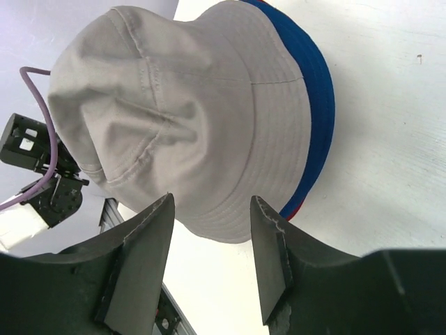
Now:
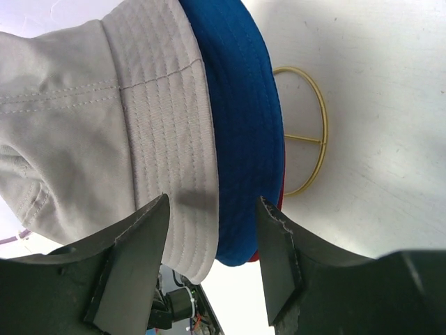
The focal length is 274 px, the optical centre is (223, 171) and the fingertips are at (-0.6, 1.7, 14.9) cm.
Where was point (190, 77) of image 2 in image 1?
[296, 88]
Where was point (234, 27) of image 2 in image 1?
[312, 62]
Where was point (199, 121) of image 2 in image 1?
[302, 116]
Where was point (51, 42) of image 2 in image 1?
[199, 36]
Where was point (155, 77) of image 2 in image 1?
[272, 81]
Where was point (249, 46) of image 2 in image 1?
[321, 76]
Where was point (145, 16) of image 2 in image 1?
[253, 35]
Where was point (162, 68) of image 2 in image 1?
[275, 76]
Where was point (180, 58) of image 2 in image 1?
[287, 73]
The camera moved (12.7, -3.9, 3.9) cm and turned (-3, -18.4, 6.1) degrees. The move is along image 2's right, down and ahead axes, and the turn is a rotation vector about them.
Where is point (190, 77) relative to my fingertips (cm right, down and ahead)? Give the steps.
Match in image 1: (296, 88)
Lens distortion: small
With the camera's turn undone = (296, 88) rotated by (3, 18.4, -6.1) degrees = (393, 44)
Shift in x = 393 - 190 = 203 px
Pixels from centre = 393 - 223 = 170 px
Depth = (focal length × move right - pixels from centre × move ahead) / shift = (274 × 12.7 - 170 × 3.9) / 203 = (3479.8 - 663) / 203 = 2816.8 / 203 = 13.9 cm
Right of the camera = (x - centre x) × depth / focal length = (190 - 223) × 13.9 / 274 = -1.7 cm
Down from the camera = (y - centre y) × depth / focal length = (77 - 171) × 13.9 / 274 = -4.8 cm
From the fingertips = (right, down, depth) - fingertips = (-1.7, -4.8, 13.9) - (-0.6, 1.7, 14.9) = (-1.1, -6.5, -1.0) cm
Is that point where the fingertips would close? no
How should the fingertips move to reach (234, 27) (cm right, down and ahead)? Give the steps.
Match in image 1: (312, 62)
Lens distortion: small
With the camera's turn undone = (312, 62) rotated by (3, 18.4, -6.1) degrees = (412, 8)
Shift in x = 412 - 234 = 178 px
Pixels from centre = 412 - 223 = 189 px
Depth = (focal length × move right - pixels from centre × move ahead) / shift = (274 × 12.7 - 189 × 3.9) / 178 = (3479.8 - 737.1) / 178 = 2742.7 / 178 = 15.4 cm
Right of the camera = (x - centre x) × depth / focal length = (234 - 223) × 15.4 / 274 = 0.6 cm
Down from the camera = (y - centre y) × depth / focal length = (27 - 171) × 15.4 / 274 = -8.1 cm
From the fingertips = (right, down, depth) - fingertips = (0.6, -8.1, 15.4) - (-0.6, 1.7, 14.9) = (1.2, -9.8, 0.5) cm
Is that point where the fingertips would close? no
